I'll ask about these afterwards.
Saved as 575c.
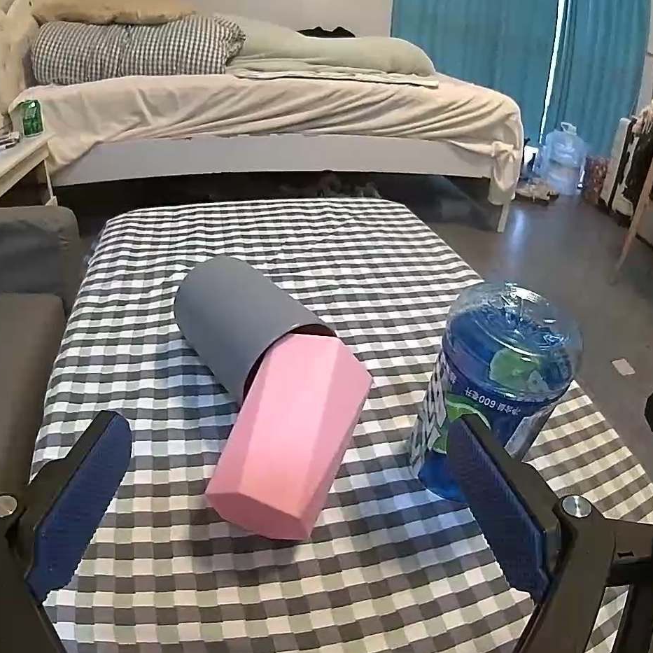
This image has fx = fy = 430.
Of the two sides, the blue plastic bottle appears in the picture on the right.
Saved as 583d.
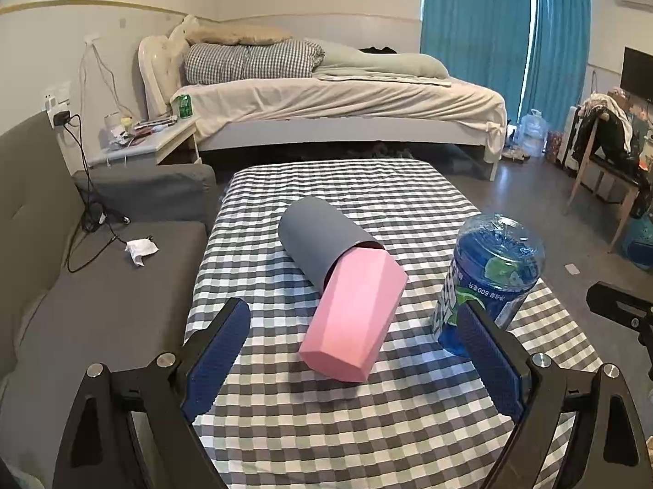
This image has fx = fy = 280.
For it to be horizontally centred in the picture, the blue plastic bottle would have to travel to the left.
